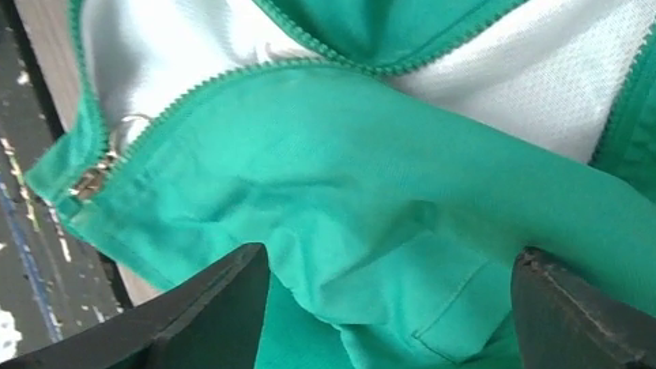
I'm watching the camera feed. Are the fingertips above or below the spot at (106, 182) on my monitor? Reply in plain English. The fingertips appear below the spot at (106, 182) in the picture.
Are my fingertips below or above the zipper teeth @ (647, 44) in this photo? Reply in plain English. In the photo, the fingertips are below the zipper teeth @ (647, 44).
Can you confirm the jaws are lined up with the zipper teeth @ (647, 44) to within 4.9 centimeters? no
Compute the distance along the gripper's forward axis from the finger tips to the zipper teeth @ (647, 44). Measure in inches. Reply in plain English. Moving straight along its axis, the tool tip reaches the level of the zipper teeth @ (647, 44) after 2.5 inches.
